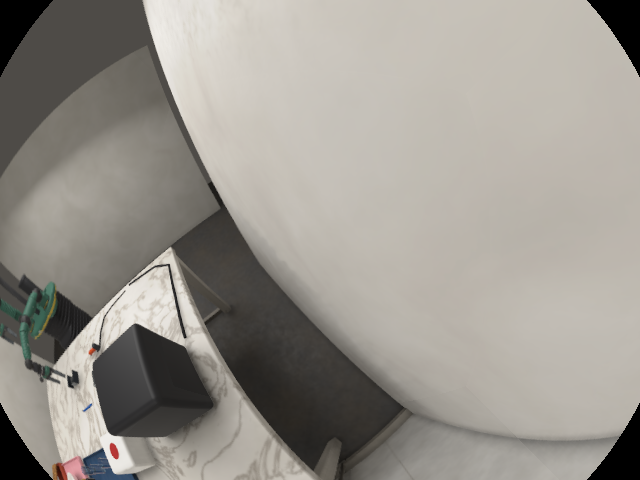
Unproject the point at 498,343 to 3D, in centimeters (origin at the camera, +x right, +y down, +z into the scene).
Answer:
(19.9, 11.5, 16.3)

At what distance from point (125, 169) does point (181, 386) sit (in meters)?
2.247

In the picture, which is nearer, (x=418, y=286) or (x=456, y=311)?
(x=456, y=311)

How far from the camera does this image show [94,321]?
0.799 m

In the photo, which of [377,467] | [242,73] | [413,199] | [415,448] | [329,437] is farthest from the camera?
[329,437]

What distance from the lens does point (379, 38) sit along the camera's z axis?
9.3 cm

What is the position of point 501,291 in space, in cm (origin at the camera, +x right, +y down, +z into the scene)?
(15.6, 4.4, 13.6)

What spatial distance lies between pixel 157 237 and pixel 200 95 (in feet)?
8.111

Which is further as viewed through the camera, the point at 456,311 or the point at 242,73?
the point at 242,73

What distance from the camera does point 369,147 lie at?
17.1 centimetres

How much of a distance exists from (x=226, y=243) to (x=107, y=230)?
153.6 centimetres

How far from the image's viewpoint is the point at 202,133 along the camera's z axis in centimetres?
67.4

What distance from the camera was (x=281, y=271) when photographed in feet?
3.566

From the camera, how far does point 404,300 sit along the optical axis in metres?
0.283

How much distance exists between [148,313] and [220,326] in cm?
88.4

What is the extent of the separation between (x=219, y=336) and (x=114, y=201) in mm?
1852

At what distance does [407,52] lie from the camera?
0.089 metres

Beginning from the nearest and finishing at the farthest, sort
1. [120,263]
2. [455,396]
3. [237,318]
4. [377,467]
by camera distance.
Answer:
[455,396] → [377,467] → [237,318] → [120,263]

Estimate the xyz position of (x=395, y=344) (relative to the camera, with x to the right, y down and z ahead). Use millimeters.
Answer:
(169, 234, 426)

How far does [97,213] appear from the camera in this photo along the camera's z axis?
1.450m

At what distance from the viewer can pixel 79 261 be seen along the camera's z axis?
141.7 centimetres

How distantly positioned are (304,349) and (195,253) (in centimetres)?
166.1

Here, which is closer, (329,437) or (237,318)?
(329,437)
